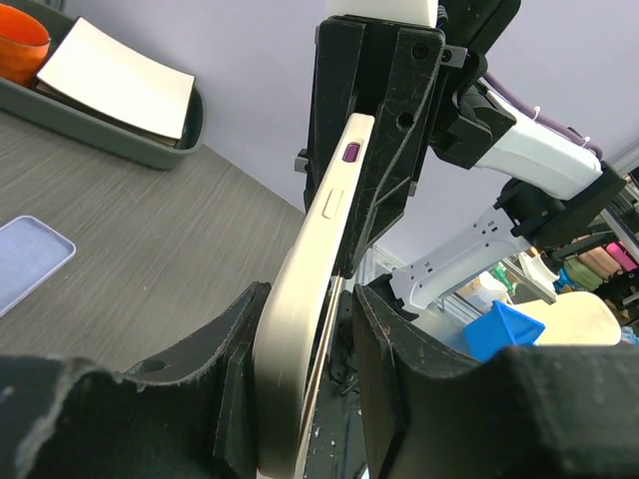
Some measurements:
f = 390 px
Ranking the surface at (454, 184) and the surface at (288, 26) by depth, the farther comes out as the surface at (454, 184).
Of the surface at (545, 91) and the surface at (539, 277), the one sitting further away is the surface at (539, 277).
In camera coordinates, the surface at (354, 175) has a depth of 13.7 cm.
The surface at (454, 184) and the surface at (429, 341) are 80.2 cm apart.
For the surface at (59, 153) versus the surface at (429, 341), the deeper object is the surface at (59, 153).
